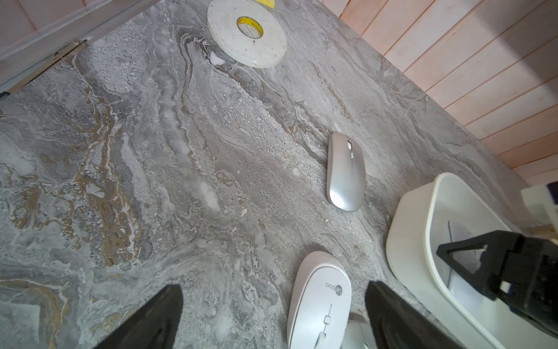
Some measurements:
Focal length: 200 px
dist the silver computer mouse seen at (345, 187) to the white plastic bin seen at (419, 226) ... 9 cm
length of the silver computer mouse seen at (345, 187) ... 10 cm
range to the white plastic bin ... 22 cm
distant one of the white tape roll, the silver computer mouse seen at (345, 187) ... the white tape roll
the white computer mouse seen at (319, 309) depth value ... 18 cm
